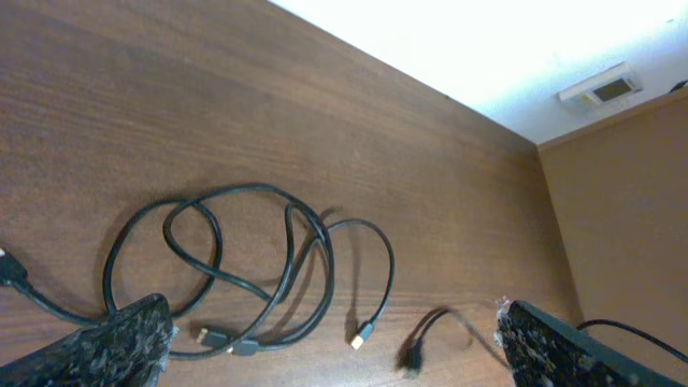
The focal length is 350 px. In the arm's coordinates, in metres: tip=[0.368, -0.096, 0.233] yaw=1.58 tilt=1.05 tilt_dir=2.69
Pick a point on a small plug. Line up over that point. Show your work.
Small plug: pixel (367, 328)
Spot straight below the gripper: (151, 339)
Error right in the image ≈ 0.221 m
Error up in the image ≈ 0.019 m
Image right, in the arm's axes = (cos(yaw), sin(yaw)) = (cos(1.58), sin(1.58)) = (-0.009, 1.000)
Image up, in the arm's axes = (-sin(yaw), cos(yaw)) = (-1.000, -0.009)
Move = error right × image right + error up × image up = 0.221 × (-0.009, 1.000) + 0.019 × (-1.000, -0.009) = (-0.021, 0.221) m
Target = tip + move = (0.368, -0.096) + (-0.021, 0.221) = (0.347, 0.125) m
Length of the move = √((-0.021)² + 0.221²) = 0.222 m
Lined up before moving (within 0.02 m)? 0.222 ≥ 0.02, so no
